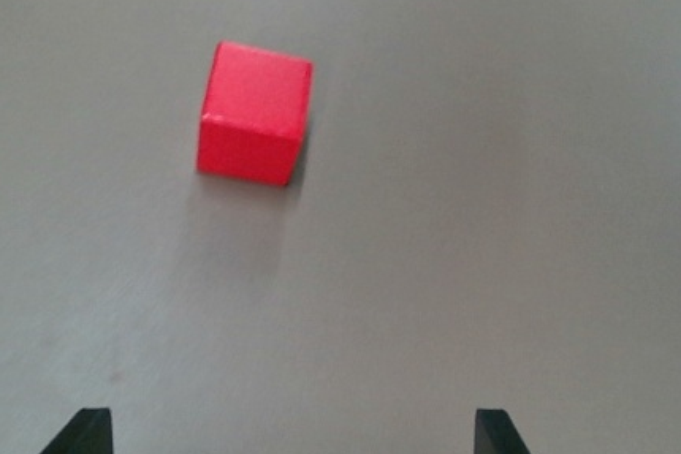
[request] Is the red block less than 10 centimetres away from the gripper tips or not? Reply YES or NO.
[reply] NO
